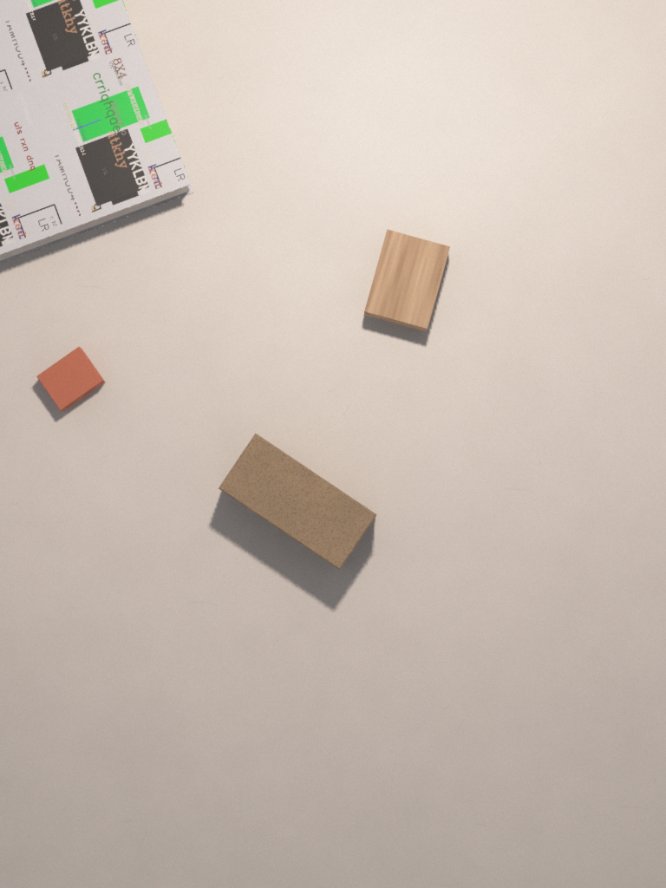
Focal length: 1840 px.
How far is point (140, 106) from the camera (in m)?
1.054
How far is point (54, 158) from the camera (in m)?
1.053
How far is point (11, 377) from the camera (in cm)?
107.5
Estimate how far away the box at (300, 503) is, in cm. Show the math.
Physical size ≈ 8.2 cm
Edge pixels: (236, 460), (357, 541)
Size in the image = √((357 − 236)² + (541 − 460)²) = 146 px
Depth = focal length × physical size ÷ size in the image = 1840 × 8.2 ÷ 146 = 103.3 cm
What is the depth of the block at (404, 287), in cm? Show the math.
Physical size ≈ 5.1 cm
Edge pixels: (395, 323), (418, 238)
Size in the image = √((418 − 395)² + (323 − 238)²) = 88 px
Depth = focal length × physical size ÷ size in the image = 1840 × 5.1 ÷ 88 = 106.6 cm
